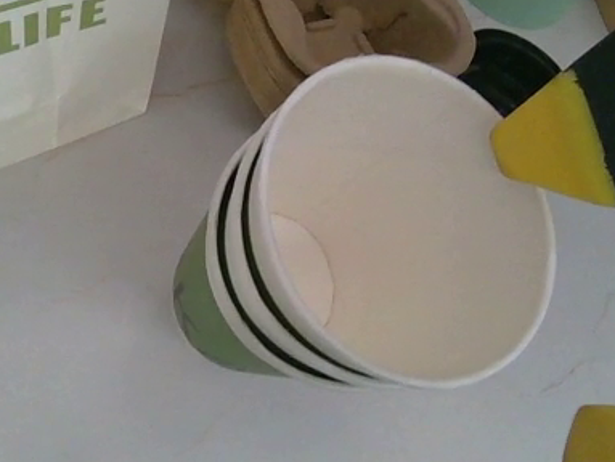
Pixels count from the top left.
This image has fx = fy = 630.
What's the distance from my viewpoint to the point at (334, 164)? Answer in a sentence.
The distance between the lens and the point at (334, 164) is 0.224 meters.
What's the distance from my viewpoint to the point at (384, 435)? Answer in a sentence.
The distance between the lens and the point at (384, 435) is 0.327 meters.
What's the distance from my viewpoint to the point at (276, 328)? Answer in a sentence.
The distance between the lens and the point at (276, 328) is 0.161 meters.
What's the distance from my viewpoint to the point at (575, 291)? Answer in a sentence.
The distance between the lens and the point at (575, 291) is 0.403 meters.
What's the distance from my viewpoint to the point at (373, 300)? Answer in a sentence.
The distance between the lens and the point at (373, 300) is 0.237 meters.
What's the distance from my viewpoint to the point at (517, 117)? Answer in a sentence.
The distance between the lens and the point at (517, 117) is 0.173 meters.
